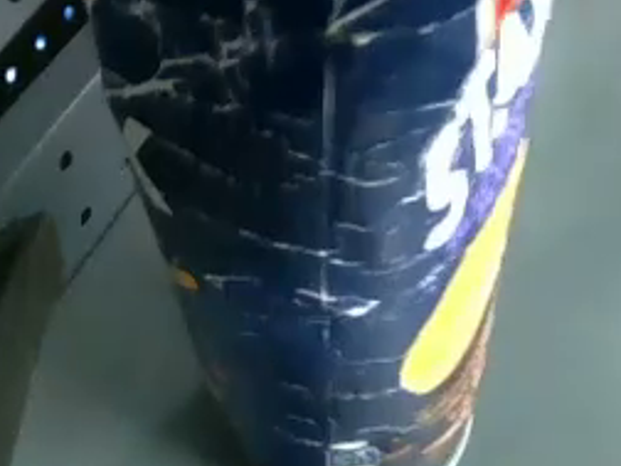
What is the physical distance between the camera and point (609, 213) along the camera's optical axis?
26.0 centimetres

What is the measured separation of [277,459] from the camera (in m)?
0.170

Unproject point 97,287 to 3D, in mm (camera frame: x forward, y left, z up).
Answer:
(248, 65, -17)

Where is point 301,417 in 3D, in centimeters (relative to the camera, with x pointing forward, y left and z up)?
(14.8, 0.1, -3.4)

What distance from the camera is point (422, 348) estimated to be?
0.131 metres

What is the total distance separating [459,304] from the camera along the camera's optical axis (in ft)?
0.419

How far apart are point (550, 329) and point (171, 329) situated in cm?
11.3

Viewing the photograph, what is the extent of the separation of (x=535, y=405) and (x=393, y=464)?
7.5 cm

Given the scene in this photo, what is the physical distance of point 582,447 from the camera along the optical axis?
21.5cm

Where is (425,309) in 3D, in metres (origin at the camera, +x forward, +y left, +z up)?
(0.122, -0.018, -0.012)

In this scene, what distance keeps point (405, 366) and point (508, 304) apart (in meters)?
0.119

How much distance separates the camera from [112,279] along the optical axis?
0.250 meters

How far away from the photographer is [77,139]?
0.225m

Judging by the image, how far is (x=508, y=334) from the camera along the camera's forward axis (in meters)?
0.239

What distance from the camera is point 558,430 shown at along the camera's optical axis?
0.219 meters
